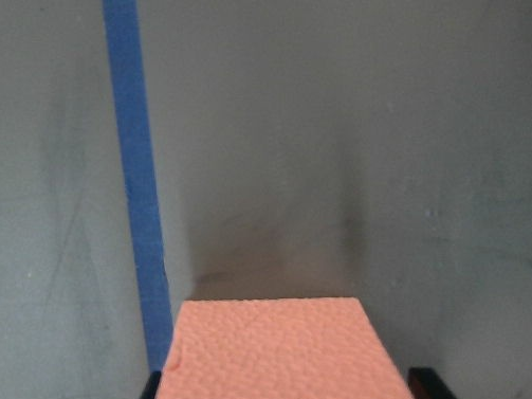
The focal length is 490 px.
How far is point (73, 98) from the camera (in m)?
0.151
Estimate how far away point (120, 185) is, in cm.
15.7
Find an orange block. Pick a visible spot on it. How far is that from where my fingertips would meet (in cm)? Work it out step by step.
Where the fingertips would meet: at (290, 390), depth ≈ 16.0 cm
Orange block: at (271, 381), depth ≈ 11.5 cm
Forward = object depth − fingertip depth = 11.5 − 16.0 = -4.5 cm
Right of the fingertips ≈ -0.8 cm
Down from the fingertips ≈ -1.8 cm
Total distance = √(forward² + right² + down²) = √((-4.5)² + (-0.8)² + (-1.8)²) = 4.9 cm
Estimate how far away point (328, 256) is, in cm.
16.3
